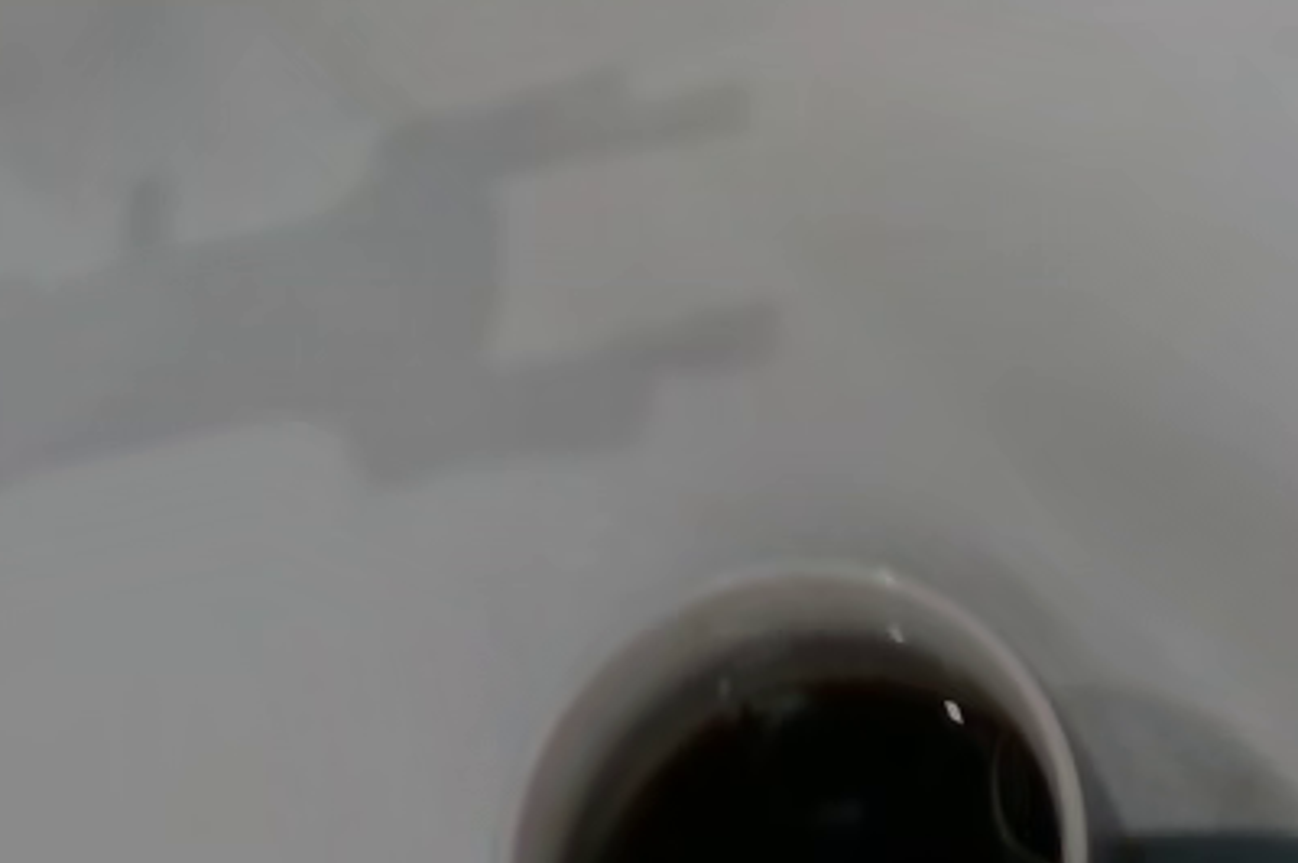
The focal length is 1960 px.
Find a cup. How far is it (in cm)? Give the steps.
Position in the image: (614, 760)
Endpoints: (540, 755), (1069, 755)
Apparent size = 1069 - 540 = 529 px
Physical size: about 7.4 cm
Depth = focal length * physical size / apparent size = 1960 * 7.4 / 529 = 27.4 cm
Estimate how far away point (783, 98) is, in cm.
44.5
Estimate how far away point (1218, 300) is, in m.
0.39
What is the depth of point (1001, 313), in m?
0.40
